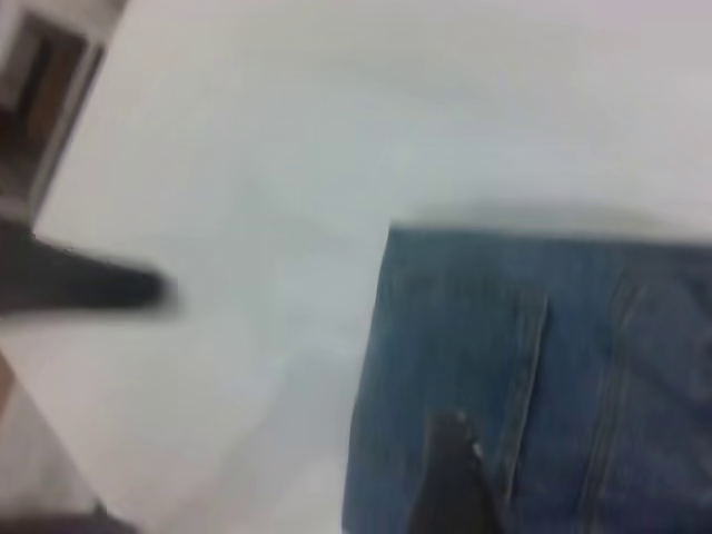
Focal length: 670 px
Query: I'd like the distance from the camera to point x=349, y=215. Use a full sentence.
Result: The estimated depth of point x=349, y=215 from the camera is 0.492 m.
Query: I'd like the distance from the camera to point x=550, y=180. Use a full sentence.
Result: The estimated depth of point x=550, y=180 from the camera is 0.394 m.
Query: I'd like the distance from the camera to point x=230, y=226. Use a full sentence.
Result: The estimated depth of point x=230, y=226 from the camera is 0.583 m.
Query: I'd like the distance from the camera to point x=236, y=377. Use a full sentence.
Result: The estimated depth of point x=236, y=377 from the camera is 0.545 m.
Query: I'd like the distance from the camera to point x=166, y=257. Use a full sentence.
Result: The estimated depth of point x=166, y=257 from the camera is 0.640 m.
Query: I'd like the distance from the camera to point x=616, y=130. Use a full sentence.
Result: The estimated depth of point x=616, y=130 from the camera is 0.375 m.
